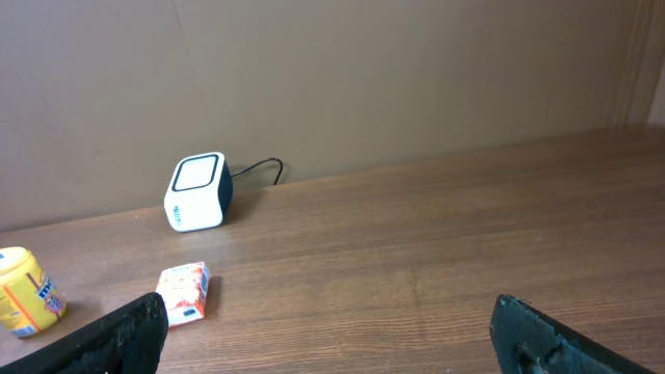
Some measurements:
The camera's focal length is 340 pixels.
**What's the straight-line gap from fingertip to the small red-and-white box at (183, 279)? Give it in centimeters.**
33.7

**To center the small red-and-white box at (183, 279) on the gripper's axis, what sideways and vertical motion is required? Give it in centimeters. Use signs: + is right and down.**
[-16.7, 18.3]

